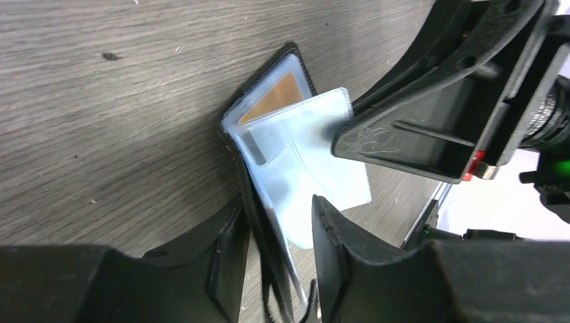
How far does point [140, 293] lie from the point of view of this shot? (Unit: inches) 1.7 inches
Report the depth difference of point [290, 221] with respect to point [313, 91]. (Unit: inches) -2.1 inches
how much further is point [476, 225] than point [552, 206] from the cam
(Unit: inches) 21.1 inches
